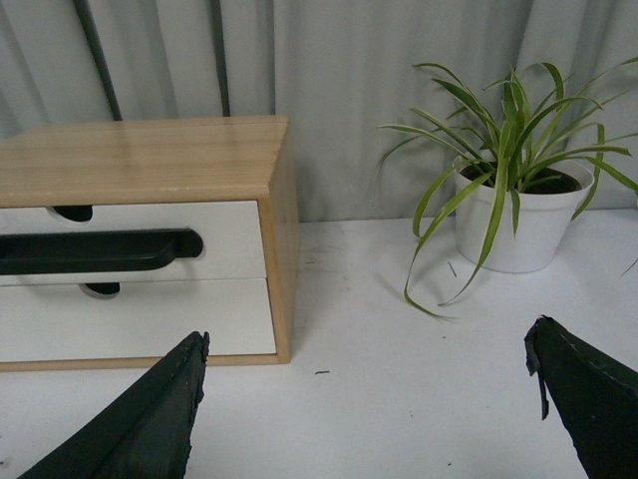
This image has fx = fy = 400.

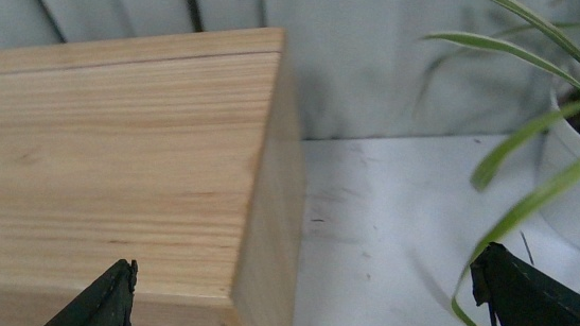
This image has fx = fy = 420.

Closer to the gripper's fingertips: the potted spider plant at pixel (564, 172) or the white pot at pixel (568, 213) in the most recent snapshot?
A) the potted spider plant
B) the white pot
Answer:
A
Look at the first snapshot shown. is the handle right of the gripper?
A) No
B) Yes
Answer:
A
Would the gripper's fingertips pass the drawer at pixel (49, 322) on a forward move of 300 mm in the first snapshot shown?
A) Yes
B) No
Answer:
A
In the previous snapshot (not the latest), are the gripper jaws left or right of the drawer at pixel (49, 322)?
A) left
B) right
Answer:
B
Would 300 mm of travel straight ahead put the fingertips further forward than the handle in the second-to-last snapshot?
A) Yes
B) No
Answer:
A
